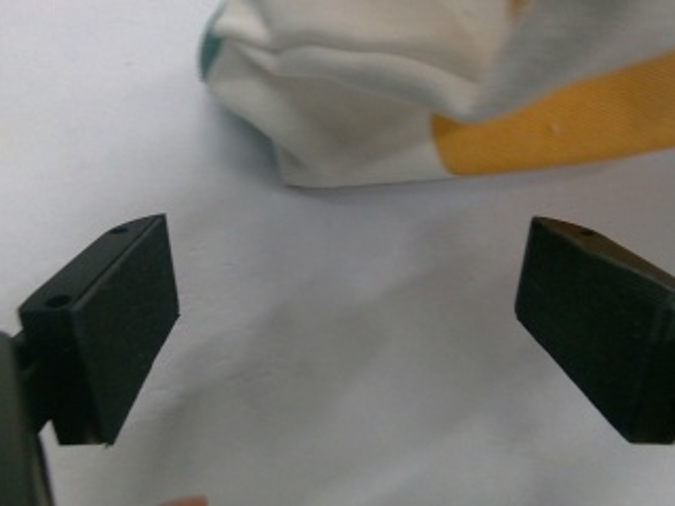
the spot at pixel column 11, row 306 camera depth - 126 mm
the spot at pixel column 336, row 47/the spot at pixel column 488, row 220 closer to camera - the spot at pixel column 336, row 47
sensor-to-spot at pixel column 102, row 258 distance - 81 mm
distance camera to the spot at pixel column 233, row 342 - 129 mm
